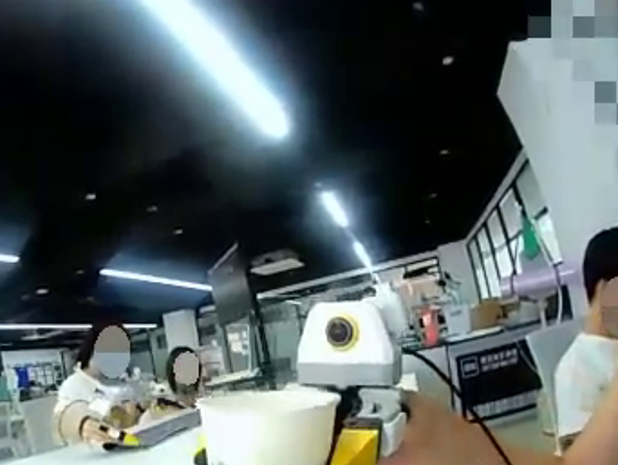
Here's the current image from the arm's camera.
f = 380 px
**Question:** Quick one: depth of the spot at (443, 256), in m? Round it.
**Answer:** 7.0 metres

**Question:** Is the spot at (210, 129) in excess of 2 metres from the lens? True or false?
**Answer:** true

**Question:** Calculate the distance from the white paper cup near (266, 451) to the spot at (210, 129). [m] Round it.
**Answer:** 3.2 metres

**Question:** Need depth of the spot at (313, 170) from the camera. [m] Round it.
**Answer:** 4.2 metres

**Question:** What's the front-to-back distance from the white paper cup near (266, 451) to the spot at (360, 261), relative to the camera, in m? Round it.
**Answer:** 6.1 metres

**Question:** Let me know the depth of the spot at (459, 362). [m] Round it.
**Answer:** 2.7 metres

